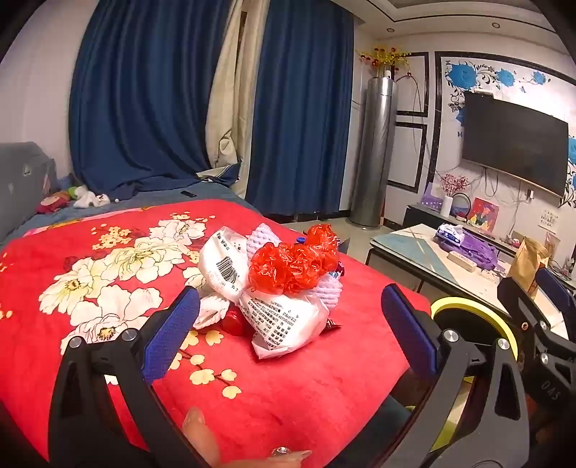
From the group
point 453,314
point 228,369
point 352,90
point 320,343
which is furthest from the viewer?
point 352,90

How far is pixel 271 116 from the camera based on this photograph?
1787 millimetres

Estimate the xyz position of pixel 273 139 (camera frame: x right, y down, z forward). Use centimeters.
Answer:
(-13.5, -80.9, 190.0)

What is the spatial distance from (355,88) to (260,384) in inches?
111.04

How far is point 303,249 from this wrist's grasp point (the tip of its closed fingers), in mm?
92

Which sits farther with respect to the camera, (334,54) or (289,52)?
(334,54)

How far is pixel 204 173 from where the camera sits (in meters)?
1.606

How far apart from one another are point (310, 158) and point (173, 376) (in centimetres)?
222.1

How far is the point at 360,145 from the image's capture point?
8.130 ft

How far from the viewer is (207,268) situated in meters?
0.236

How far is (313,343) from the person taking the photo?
0.789 ft

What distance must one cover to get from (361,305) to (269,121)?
185.7cm

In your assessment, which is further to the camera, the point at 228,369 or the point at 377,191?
the point at 377,191

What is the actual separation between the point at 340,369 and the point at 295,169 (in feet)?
6.792

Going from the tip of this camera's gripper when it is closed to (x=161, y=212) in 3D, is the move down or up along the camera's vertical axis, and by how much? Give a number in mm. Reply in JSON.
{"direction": "up", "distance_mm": 85}

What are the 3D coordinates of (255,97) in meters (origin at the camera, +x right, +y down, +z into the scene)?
(-0.286, -1.173, 1.710)

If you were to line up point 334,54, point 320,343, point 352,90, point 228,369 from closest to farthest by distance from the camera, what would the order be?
point 228,369 → point 320,343 → point 334,54 → point 352,90

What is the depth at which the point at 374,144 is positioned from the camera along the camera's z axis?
2.205 metres

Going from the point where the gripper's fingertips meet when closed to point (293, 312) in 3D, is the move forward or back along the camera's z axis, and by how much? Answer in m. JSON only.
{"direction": "forward", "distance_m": 0.070}

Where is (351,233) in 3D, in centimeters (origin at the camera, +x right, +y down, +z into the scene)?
(67.8, 4.5, 231.4)

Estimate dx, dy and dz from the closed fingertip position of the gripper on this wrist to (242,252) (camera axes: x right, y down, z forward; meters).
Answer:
(-0.051, -0.009, 0.115)

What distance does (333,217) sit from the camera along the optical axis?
105.27 inches

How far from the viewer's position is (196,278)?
12.85 inches

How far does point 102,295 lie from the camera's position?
0.784 ft

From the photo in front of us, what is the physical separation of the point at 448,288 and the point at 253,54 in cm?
206.3

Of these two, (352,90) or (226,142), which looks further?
(352,90)

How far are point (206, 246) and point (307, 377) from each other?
185 mm
